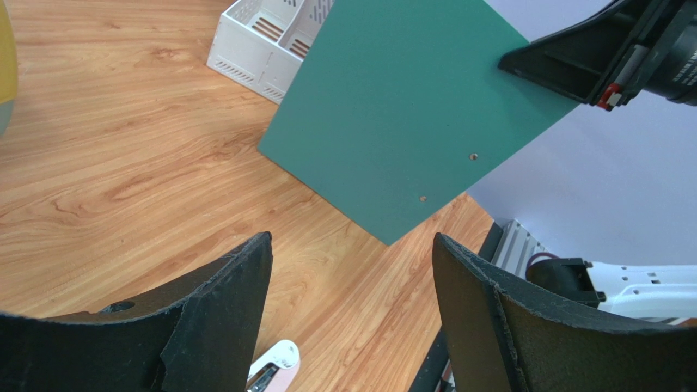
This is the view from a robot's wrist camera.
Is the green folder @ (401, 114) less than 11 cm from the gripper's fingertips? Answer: no
